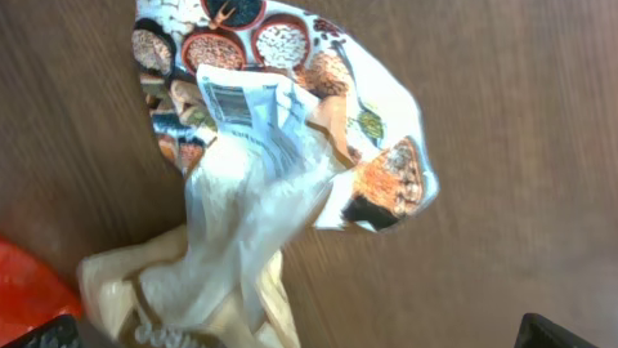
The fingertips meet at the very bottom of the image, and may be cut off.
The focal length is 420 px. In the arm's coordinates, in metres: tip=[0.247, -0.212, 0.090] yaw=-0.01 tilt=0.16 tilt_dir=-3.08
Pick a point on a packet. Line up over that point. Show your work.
Packet: at (286, 121)
Where the gripper would land: (327, 213)
Gap right in the picture ≈ -0.015 m
Gap up in the picture ≈ 0.031 m
Picture right, in the arm's axes = (cos(yaw), sin(yaw)) = (cos(-0.01), sin(-0.01)) = (1.000, -0.010)
Picture up, in the arm's axes = (-sin(yaw), cos(yaw)) = (0.010, 1.000)
Move = gap right × picture right + gap up × picture up = -0.015 × (1.000, -0.010) + 0.031 × (0.010, 1.000) = (-0.015, 0.031) m
Target = tip + move = (0.247, -0.212) + (-0.015, 0.031) = (0.232, -0.181) m
Distance to move = √((-0.015)² + 0.031²) = 0.034 m
Lined up before the move (within 0.02 m)? 0.034 ≥ 0.02, so no
